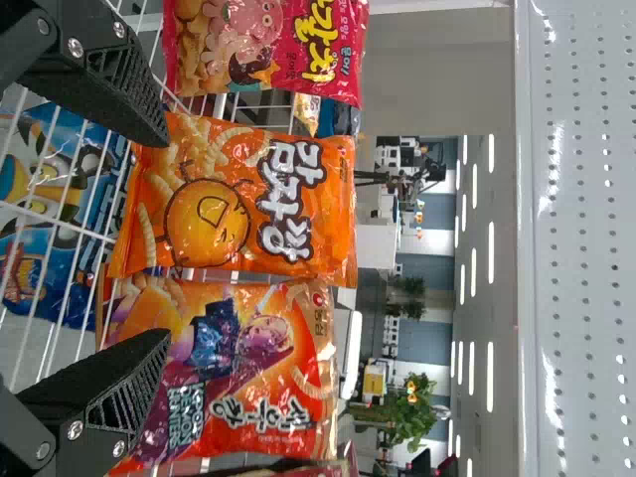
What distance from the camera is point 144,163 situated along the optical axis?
34.3 cm

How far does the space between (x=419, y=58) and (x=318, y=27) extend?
1.628 meters

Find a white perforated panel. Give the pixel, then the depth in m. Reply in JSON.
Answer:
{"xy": [587, 238], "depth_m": 0.362}

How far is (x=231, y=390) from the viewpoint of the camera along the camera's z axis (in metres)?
0.337

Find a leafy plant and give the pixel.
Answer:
(406,412)

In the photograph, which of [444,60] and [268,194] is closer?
[268,194]

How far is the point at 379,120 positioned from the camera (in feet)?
7.535

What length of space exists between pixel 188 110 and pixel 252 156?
129mm

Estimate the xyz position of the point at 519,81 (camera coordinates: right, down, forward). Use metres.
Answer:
(0.209, -0.164, 0.412)

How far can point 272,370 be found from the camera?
0.350 meters

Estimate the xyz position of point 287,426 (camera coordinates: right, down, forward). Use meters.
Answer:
(-0.031, 0.170, 0.346)

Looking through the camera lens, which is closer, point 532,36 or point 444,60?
point 532,36

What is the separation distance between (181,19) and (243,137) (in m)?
0.144

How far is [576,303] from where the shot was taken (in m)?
0.351

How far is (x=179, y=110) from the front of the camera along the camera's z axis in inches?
16.68

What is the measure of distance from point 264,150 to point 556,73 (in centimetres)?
31.6

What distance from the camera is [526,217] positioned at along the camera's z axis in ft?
1.239

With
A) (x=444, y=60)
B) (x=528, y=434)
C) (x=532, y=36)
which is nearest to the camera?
(x=528, y=434)

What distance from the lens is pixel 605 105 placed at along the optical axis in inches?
15.32
